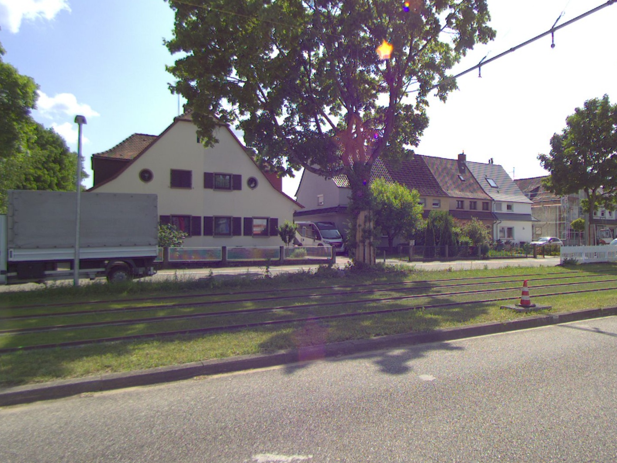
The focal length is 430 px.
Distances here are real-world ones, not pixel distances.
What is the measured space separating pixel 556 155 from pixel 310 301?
2204 cm

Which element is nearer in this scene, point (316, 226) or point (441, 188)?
point (316, 226)

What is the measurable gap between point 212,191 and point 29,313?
2035cm

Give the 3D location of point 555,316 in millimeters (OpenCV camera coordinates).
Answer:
(4715, 1560, 7796)

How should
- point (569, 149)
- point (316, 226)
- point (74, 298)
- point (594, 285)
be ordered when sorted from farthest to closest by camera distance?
point (316, 226), point (569, 149), point (594, 285), point (74, 298)

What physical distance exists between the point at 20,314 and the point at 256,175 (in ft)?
72.1

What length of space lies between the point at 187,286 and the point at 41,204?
4639mm

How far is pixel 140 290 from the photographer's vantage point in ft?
39.3

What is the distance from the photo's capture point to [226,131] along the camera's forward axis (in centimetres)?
2920

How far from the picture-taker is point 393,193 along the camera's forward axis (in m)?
34.8

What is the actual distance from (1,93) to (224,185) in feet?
56.1

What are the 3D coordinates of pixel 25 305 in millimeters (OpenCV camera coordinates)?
(-6072, 1532, 10004)

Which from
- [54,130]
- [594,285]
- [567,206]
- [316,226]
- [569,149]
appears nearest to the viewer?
[594,285]

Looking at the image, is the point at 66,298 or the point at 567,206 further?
the point at 567,206

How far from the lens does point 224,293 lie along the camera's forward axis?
11.4m

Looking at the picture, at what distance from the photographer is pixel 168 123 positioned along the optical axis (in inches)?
1093

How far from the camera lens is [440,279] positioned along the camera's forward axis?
48.1 feet

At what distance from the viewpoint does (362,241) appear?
58.0ft

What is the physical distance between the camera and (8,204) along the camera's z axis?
12.6 metres

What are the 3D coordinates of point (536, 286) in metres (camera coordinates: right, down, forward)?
(6.88, 1.59, 12.38)

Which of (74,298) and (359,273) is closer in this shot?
(74,298)

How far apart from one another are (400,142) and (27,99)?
15.9 meters

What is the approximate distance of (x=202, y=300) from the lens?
10.3 meters
